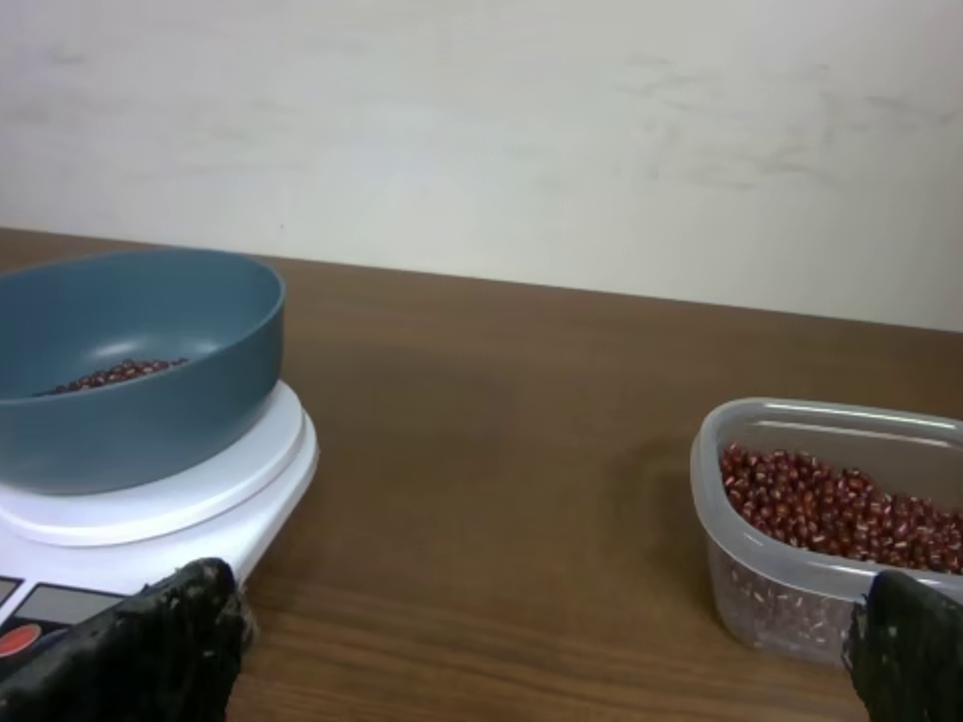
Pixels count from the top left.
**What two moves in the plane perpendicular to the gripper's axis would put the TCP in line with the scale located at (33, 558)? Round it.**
Left by 23 cm, down by 12 cm.

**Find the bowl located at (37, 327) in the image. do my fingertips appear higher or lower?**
Lower.

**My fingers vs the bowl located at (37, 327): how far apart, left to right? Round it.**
Left by 29 cm.

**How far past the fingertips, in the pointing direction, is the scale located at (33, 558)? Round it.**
14 cm.

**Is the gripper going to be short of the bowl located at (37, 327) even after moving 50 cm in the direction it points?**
No.

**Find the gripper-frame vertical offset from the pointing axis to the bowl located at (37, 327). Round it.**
Down by 6 cm.

